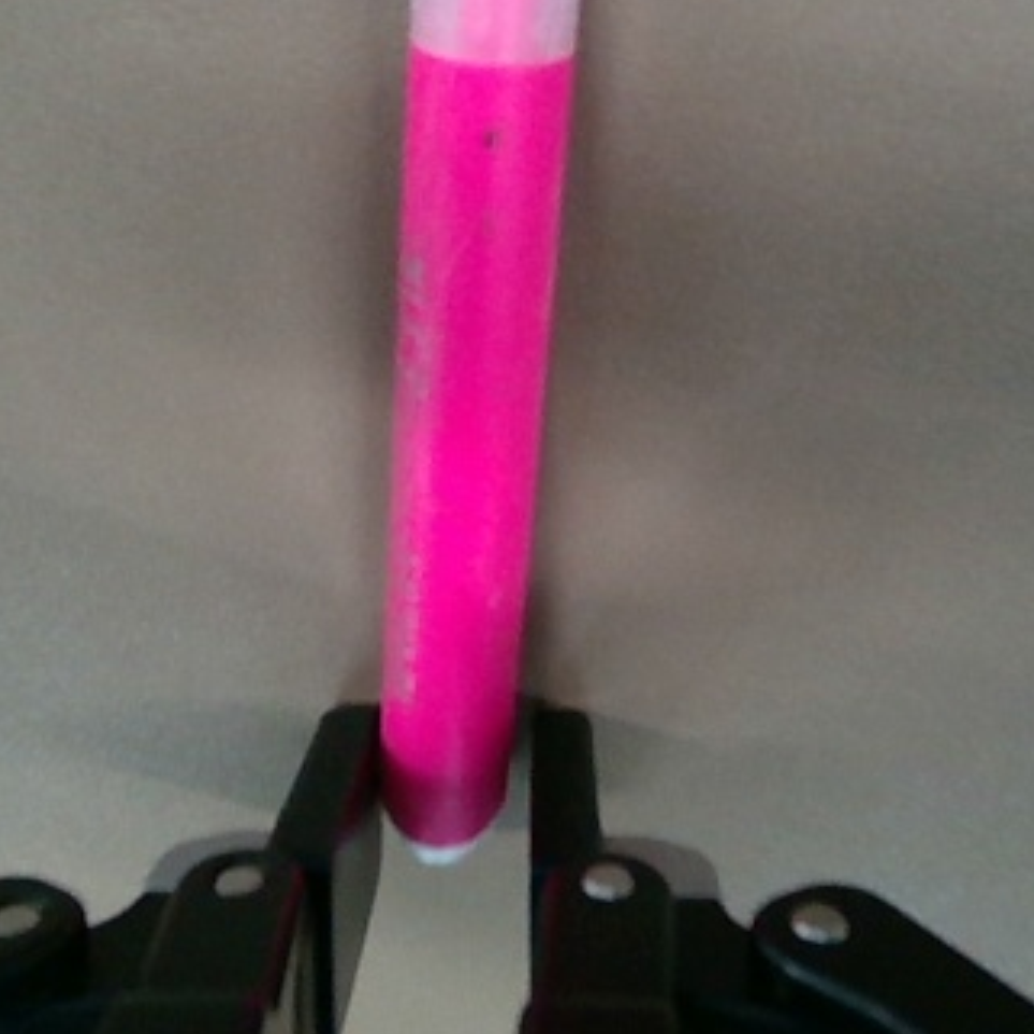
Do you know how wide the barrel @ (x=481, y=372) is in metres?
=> around 0.015 meters
